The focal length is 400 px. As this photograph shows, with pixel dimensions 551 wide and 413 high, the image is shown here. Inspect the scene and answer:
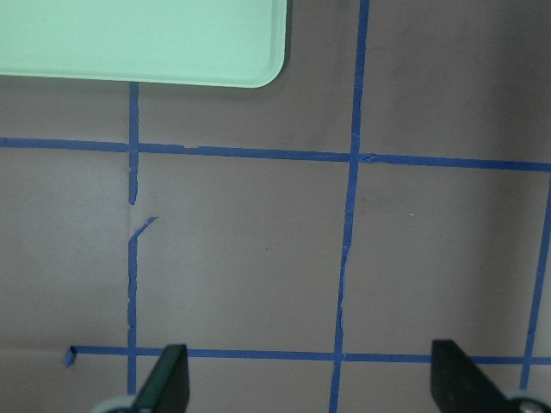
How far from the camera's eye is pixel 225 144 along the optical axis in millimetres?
439

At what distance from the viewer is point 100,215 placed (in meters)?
0.443

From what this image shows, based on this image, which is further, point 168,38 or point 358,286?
point 358,286

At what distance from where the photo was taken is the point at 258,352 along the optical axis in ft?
1.547

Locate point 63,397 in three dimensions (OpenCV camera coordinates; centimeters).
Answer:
(-25.1, 22.2, 46.7)

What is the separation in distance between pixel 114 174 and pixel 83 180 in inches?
1.36

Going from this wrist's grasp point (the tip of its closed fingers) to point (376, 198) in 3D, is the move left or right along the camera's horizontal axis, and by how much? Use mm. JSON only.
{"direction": "right", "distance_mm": 101}

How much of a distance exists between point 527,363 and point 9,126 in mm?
661

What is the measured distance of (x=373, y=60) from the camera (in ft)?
1.424

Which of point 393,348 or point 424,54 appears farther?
point 393,348

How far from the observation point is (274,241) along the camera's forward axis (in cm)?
45.5

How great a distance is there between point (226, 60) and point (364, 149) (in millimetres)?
178

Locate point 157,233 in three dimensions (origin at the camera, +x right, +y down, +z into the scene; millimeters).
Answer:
(-134, 29, 448)

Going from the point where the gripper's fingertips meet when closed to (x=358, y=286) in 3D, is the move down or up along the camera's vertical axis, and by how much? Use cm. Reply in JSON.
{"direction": "down", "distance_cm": 3.3}

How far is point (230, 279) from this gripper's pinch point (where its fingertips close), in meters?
0.306

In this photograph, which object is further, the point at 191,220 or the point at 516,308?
the point at 516,308

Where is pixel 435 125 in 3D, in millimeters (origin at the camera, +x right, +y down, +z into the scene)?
(177, -93, 446)

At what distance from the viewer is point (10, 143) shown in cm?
42.9

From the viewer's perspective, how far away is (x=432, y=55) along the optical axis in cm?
43.6

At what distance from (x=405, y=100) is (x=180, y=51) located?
0.249m

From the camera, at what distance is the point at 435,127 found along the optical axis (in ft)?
1.465

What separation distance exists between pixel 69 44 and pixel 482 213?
0.490 m

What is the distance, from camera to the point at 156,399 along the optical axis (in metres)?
0.110

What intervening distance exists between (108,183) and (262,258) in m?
0.189

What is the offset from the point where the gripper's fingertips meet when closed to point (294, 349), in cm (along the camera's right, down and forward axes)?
(0.8, 11.0, 31.2)
